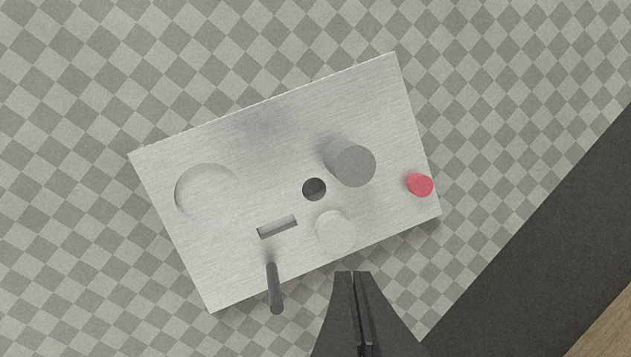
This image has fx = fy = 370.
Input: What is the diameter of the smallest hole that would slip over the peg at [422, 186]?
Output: approx. 1.7 cm
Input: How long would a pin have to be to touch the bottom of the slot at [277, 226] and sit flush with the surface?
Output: approx. 1.1 cm
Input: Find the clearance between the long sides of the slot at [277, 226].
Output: approx. 1.0 cm
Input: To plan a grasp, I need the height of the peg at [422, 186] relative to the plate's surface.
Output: approx. 1.1 cm
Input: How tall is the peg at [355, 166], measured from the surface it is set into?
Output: approx. 3.9 cm
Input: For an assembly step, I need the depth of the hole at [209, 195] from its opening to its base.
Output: approx. 0.6 cm
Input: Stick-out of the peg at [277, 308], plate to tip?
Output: approx. 5.9 cm
